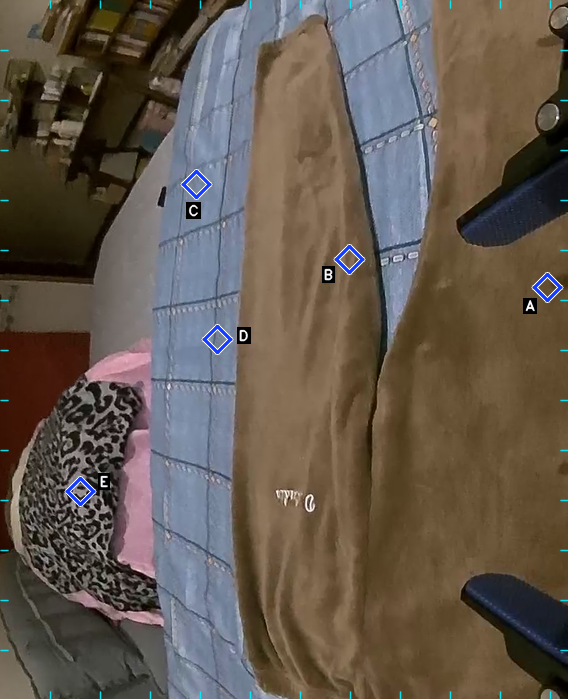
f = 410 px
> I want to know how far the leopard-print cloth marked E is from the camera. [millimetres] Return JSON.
{"result_mm": 968}
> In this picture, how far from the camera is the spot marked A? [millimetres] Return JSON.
{"result_mm": 217}
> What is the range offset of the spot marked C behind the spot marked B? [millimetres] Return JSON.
{"result_mm": 346}
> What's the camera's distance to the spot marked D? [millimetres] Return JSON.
{"result_mm": 606}
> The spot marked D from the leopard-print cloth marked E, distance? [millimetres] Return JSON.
{"result_mm": 699}
